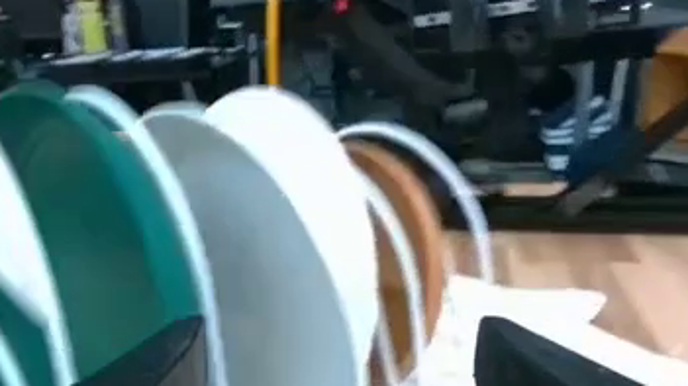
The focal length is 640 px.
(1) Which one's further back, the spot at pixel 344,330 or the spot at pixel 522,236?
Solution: the spot at pixel 522,236
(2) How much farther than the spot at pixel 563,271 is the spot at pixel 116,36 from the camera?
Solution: around 71.4 in
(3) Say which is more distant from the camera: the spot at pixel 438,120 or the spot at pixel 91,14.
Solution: the spot at pixel 91,14
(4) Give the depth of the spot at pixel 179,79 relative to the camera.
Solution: around 84.8 in
